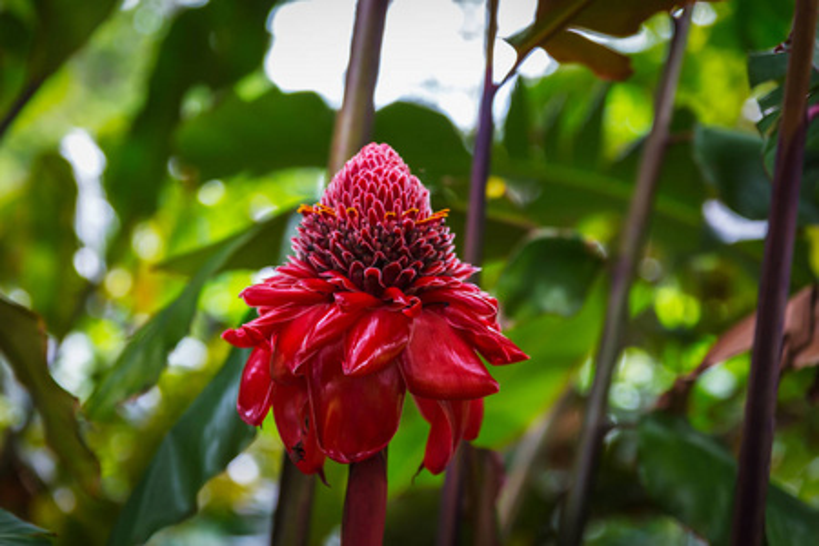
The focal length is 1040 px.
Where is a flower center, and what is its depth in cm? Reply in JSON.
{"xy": [377, 226], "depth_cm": 50.7}
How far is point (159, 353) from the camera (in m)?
0.690
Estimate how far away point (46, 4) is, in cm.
88.2
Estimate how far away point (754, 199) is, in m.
0.862
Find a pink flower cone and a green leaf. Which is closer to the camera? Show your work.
Pink flower cone: at (368, 323), depth ≈ 46.6 cm
Green leaf: at (157, 339), depth ≈ 70.2 cm
Comparison: 46.6 < 70.2
Closer: pink flower cone
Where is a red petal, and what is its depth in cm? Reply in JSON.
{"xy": [353, 406], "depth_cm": 46.0}
